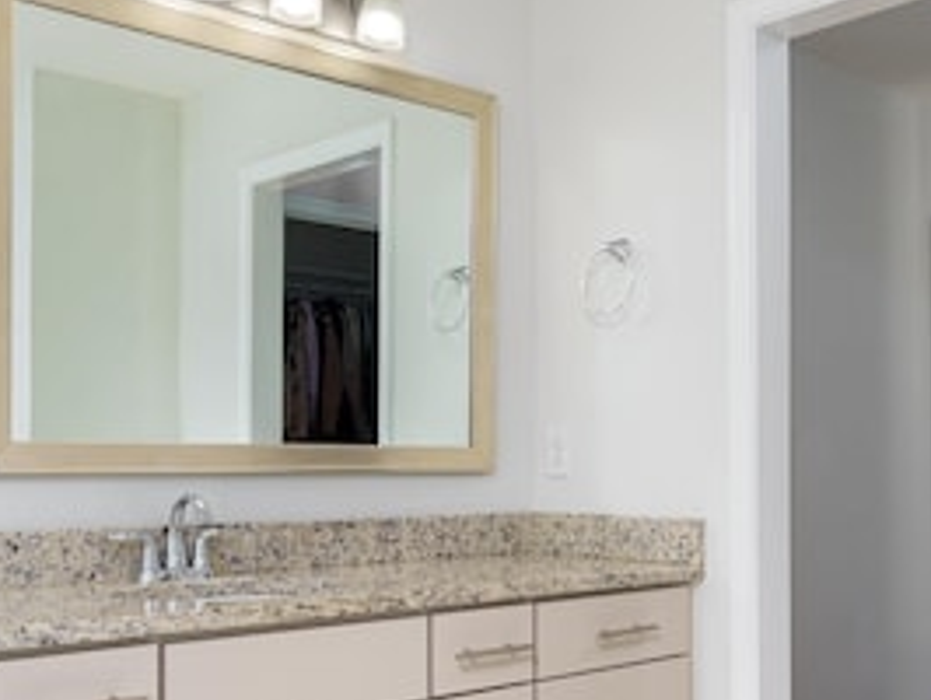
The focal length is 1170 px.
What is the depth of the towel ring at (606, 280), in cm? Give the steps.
Opposite edges: (615, 237), (605, 325)
Real size: about 21.0 cm
Apparent size = sqrt((615 - 605)^2 + (325 - 237)^2) = 89 px
Distance = focal length * real size / apparent size = 1170 * 21.0 / 89 = 276.1 cm
